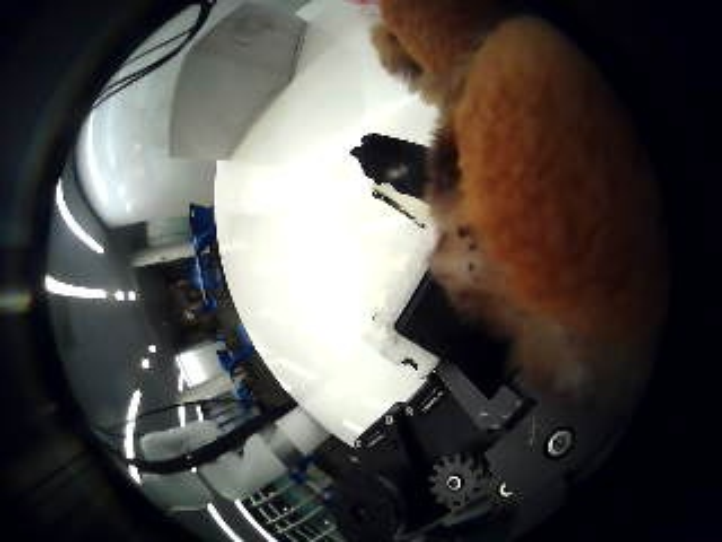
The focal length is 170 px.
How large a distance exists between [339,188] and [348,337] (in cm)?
12.6

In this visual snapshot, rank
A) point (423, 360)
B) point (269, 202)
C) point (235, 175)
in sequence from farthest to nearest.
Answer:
point (235, 175) → point (269, 202) → point (423, 360)

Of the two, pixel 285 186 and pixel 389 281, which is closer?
pixel 389 281

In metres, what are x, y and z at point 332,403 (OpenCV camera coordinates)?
(-0.035, 0.184, 0.188)

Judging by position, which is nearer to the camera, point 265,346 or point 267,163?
point 267,163

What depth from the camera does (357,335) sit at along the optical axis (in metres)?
0.137

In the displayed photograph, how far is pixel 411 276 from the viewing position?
0.333 feet

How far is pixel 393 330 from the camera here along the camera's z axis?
0.115 meters

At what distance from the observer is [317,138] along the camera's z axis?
0.131 meters

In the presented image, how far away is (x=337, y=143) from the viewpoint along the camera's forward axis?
118 millimetres

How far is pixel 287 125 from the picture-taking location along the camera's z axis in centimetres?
15.5

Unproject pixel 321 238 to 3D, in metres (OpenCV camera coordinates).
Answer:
(-0.032, -0.025, 0.145)

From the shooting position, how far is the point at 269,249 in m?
0.210

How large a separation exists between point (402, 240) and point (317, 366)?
7.26 inches

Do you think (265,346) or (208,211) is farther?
(208,211)

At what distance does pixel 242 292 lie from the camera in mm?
335

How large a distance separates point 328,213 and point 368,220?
0.041m

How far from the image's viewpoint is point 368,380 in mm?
139

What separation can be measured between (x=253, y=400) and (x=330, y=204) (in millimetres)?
5512

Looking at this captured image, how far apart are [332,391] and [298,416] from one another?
0.185 m

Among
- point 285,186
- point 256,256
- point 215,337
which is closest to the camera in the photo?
point 285,186

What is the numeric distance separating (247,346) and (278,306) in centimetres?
191.3

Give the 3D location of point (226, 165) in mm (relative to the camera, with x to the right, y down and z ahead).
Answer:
(-355, -270, 337)
